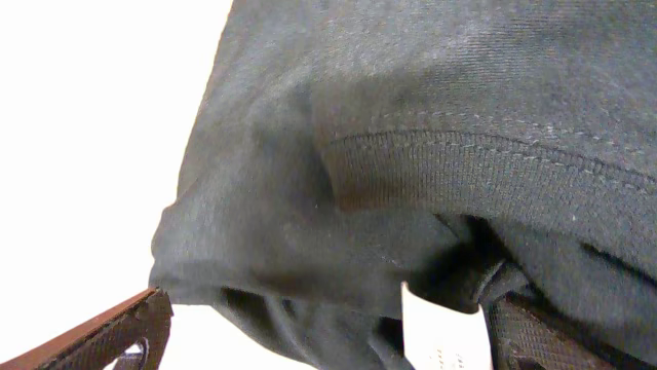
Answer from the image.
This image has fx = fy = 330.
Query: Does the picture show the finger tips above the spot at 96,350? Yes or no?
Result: yes
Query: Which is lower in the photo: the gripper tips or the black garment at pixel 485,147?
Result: the gripper tips
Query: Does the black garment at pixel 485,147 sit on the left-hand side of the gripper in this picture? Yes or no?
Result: no
